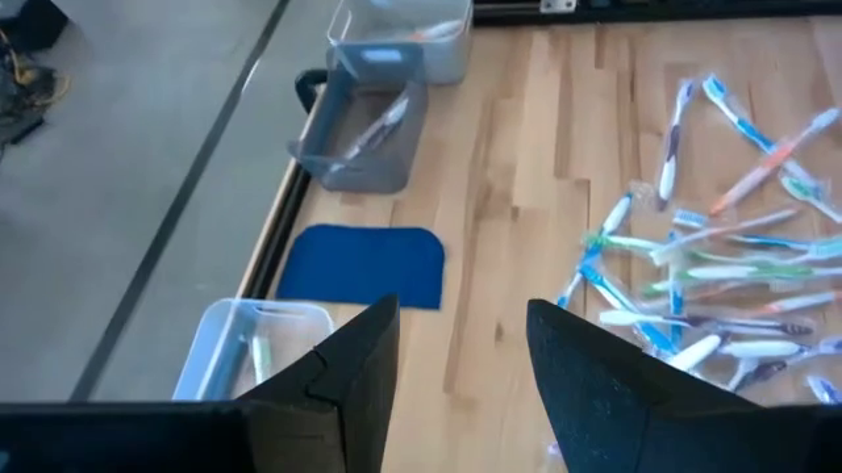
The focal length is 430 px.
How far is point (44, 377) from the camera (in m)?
1.509
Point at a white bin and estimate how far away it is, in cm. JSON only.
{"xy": [372, 24], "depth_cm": 68.4}
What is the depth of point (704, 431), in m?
0.048
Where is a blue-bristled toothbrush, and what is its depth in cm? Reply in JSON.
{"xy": [686, 87], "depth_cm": 53.3}
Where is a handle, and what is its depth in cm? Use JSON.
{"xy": [311, 78], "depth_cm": 62.7}
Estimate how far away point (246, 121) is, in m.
1.948
